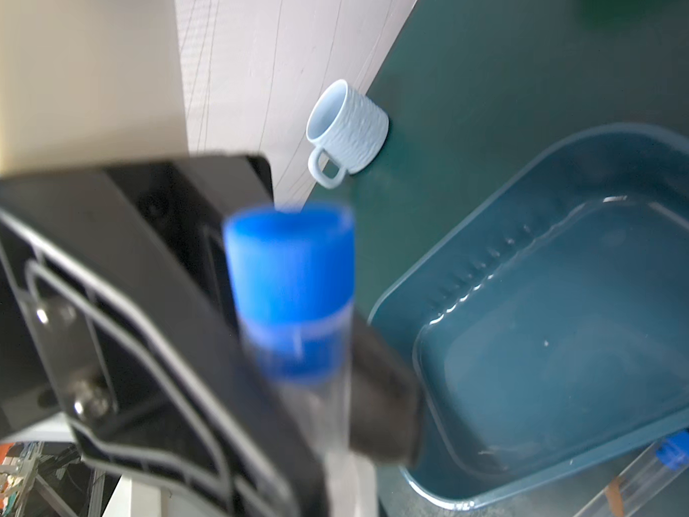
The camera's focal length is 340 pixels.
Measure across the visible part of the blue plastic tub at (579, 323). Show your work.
Physical span: about 16.9 cm
Edge pixels: (527, 166), (636, 447)
Apparent span = sqrt((636 - 527)^2 + (447 - 166)^2) = 301 px
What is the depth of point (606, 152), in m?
0.232
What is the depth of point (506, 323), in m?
0.281
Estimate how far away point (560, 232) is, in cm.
26.9
